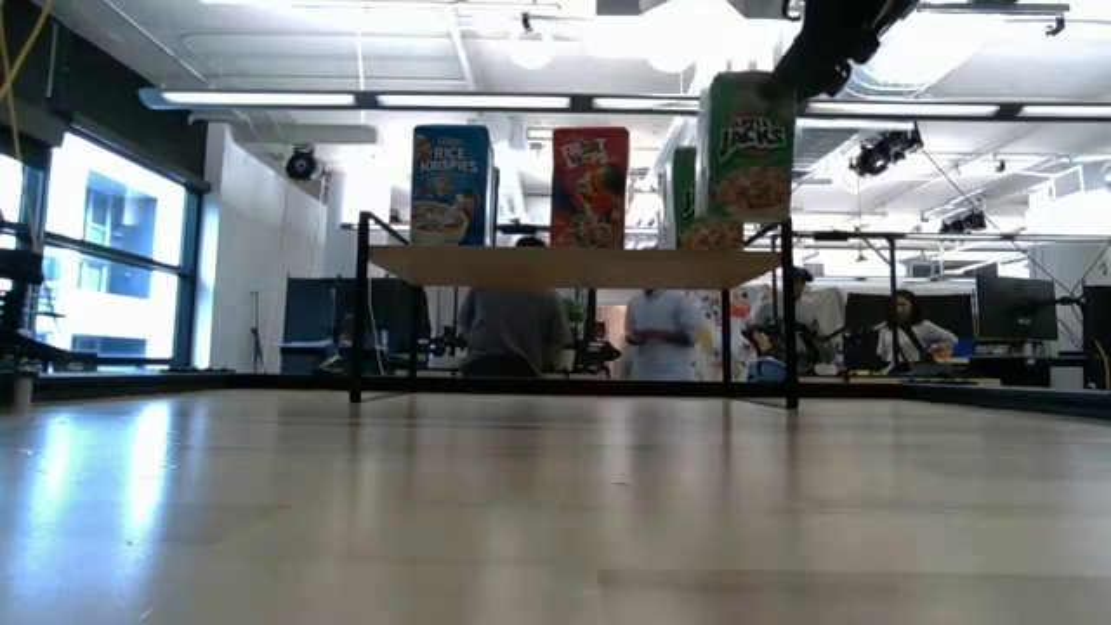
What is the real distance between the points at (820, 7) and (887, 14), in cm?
5.1
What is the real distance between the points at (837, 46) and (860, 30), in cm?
1.8
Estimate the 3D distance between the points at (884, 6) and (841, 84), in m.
0.147
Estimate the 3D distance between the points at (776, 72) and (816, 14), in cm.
4.8
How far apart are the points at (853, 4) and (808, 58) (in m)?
0.047
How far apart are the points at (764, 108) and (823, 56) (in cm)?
6.7
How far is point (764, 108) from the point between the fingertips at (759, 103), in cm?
1.6
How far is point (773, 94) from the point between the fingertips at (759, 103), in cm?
2.3
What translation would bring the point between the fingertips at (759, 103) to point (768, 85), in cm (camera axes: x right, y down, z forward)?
0.0, -0.7, -2.2
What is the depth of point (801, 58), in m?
0.469
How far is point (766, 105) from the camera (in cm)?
51.7
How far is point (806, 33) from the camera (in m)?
0.463
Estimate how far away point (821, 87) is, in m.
0.511
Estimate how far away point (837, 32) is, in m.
0.446
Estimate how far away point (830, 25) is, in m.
0.447
